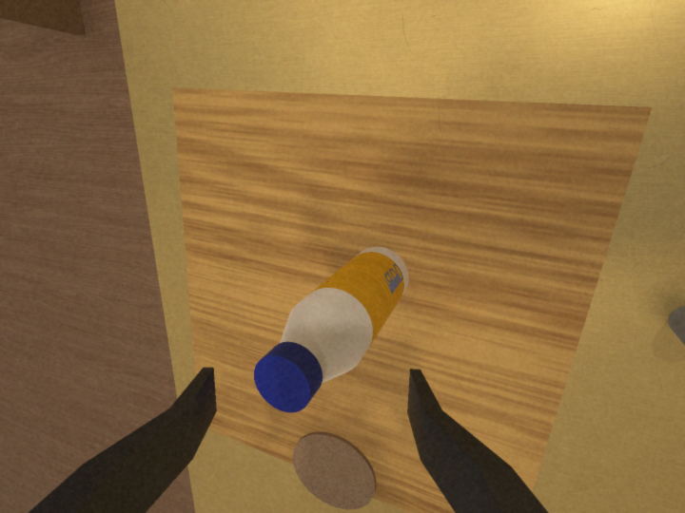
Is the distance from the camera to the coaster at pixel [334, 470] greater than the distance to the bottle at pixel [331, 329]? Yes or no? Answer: yes
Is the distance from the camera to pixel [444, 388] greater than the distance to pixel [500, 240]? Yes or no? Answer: yes
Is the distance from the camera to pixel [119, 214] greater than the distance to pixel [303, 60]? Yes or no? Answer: yes
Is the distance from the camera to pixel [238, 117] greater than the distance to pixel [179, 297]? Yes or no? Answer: no
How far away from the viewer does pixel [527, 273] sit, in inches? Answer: 10.4 inches
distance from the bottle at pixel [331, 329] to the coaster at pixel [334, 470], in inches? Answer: 10.4 inches
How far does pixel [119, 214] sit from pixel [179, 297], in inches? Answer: 49.8 inches
